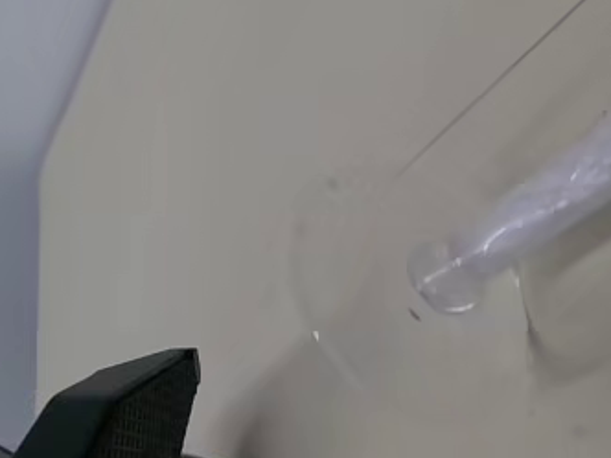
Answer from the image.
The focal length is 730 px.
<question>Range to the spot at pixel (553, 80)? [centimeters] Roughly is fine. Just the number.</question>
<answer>20</answer>
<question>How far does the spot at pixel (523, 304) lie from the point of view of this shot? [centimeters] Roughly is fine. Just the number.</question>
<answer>20</answer>
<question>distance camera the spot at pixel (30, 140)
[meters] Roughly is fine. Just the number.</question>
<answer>0.78</answer>
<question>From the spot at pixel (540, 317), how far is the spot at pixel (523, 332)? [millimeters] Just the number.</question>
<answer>7</answer>
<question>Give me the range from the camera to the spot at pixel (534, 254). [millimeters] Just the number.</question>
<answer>196</answer>
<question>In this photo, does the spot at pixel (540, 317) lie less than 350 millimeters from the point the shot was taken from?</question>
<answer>Yes.</answer>
